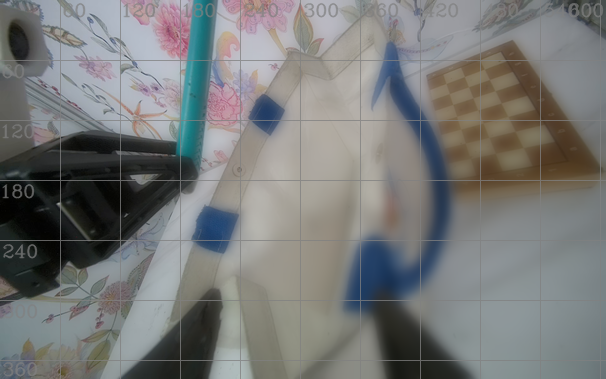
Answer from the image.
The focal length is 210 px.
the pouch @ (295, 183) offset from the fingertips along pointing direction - 7.6 inches
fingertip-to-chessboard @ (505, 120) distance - 14.2 inches
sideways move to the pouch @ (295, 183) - 0.1 inches left
